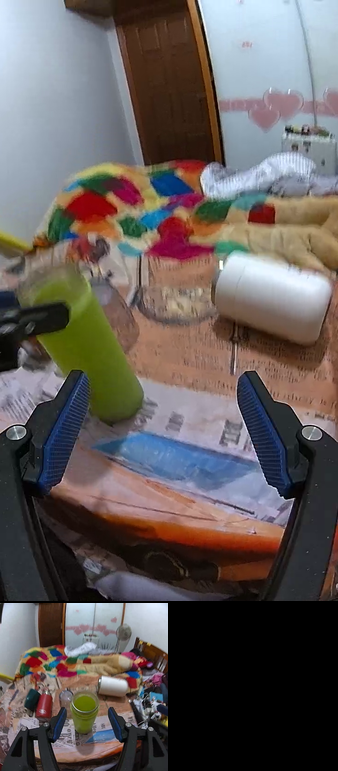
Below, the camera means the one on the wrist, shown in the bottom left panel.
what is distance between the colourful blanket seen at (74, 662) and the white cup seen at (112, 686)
approx. 0.539 m
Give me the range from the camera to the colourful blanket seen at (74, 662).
approx. 0.759 m
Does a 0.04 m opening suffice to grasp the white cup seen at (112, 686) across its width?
no
